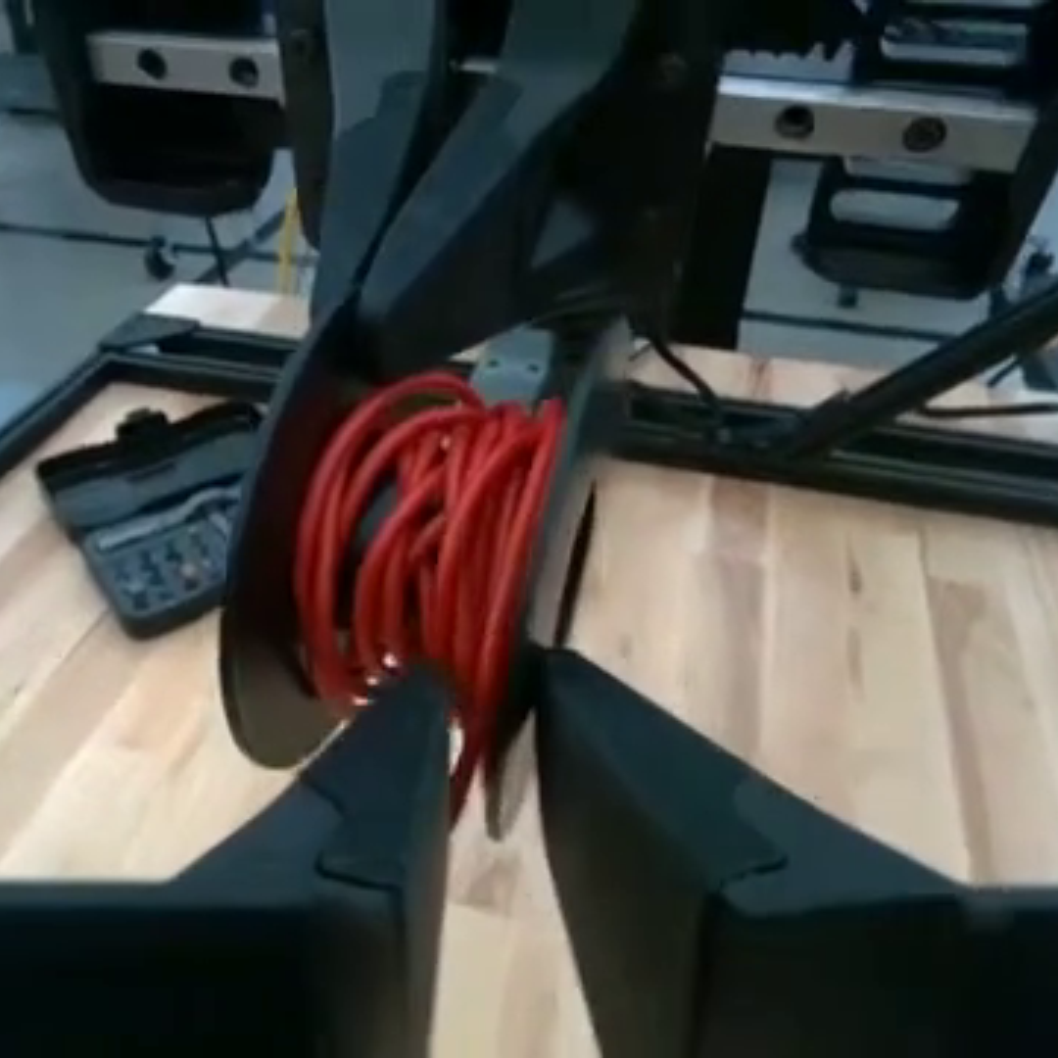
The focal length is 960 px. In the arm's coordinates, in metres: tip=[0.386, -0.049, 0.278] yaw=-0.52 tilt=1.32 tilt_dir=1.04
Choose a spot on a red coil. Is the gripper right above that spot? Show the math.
Red coil: at (433, 445)
Where the gripper would land: (487, 704)
Error right in the image ~ -0.006 m
Error up in the image ~ 0.025 m
Image right, in the arm's axes = (cos(yaw), sin(yaw)) = (cos(-0.52), sin(-0.52)) = (0.868, -0.497)
Image up, in the arm's axes = (-sin(yaw), cos(yaw)) = (0.497, 0.868)
Move = error right * image right + error up * image up = -0.006 * (0.868, -0.497) + 0.025 * (0.497, 0.868) = (0.007, 0.025) m
New position = tip + move = (0.386, -0.049) + (0.007, 0.025) = (0.393, -0.024) m
Distance to move = sqrt(0.007**2 + 0.025**2) = 0.026 m
Lined up (within 0.02 m)? 0.026 >= 0.02, so no
